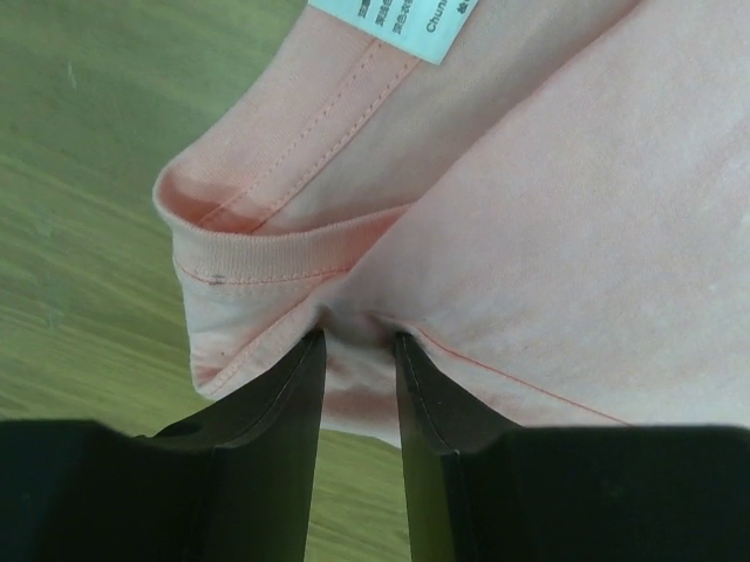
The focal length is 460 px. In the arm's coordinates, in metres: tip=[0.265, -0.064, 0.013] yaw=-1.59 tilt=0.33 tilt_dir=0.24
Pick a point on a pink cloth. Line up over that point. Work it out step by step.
Pink cloth: pixel (527, 204)
Spot straight below the gripper: (359, 341)
Offset right in the picture ≈ 0.047 m
Offset up in the picture ≈ 0.047 m
Picture right, in the arm's axes = (cos(yaw), sin(yaw)) = (cos(-1.59), sin(-1.59)) = (-0.019, -1.000)
Picture up, in the arm's axes = (-sin(yaw), cos(yaw)) = (1.000, -0.019)
Move = offset right × picture right + offset up × picture up = 0.047 × (-0.019, -1.000) + 0.047 × (1.000, -0.019) = (0.046, -0.048) m
Target = tip + move = (0.265, -0.064) + (0.046, -0.048) = (0.311, -0.112) m
Length of the move = √(0.046² + (-0.048)²) = 0.066 m
Lined up before moving (within 0.02 m)? 0.066 ≥ 0.02, so no
